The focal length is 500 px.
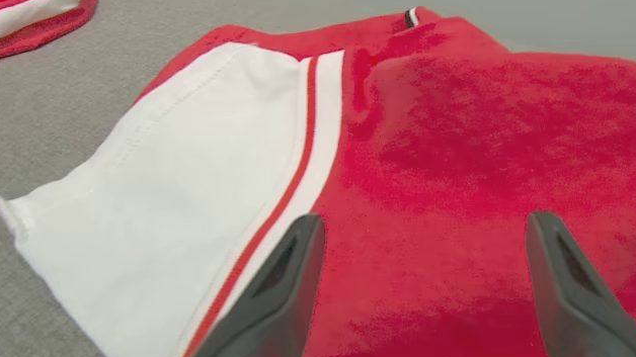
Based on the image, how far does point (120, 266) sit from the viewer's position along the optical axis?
186 mm

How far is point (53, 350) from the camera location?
6.74 inches

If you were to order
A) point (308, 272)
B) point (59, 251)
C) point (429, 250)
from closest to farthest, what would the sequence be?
point (308, 272) → point (429, 250) → point (59, 251)

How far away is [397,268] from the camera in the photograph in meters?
0.151

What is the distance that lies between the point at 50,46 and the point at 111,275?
0.242 meters

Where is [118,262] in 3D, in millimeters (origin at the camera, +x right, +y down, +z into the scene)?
(-67, 29, 187)

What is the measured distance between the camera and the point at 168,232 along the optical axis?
0.625 ft

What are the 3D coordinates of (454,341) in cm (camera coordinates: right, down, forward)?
(3.8, 4.6, 13.5)

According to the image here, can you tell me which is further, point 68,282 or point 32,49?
point 32,49

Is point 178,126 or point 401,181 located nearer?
point 401,181

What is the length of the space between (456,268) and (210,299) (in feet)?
0.249

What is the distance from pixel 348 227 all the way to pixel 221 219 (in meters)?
0.048

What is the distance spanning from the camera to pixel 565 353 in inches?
2.91

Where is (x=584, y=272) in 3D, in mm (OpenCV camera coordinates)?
(46, 16, 80)

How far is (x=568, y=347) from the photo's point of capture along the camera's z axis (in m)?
0.073

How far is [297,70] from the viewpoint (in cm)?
22.0

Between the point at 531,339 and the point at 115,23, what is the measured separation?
1.193 feet

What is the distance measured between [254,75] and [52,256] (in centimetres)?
10.2

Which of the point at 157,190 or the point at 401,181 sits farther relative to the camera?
the point at 157,190

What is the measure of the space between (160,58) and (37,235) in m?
0.153

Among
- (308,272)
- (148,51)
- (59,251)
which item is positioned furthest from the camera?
(148,51)

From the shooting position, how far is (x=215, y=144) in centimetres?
21.2

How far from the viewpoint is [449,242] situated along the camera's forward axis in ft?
0.498
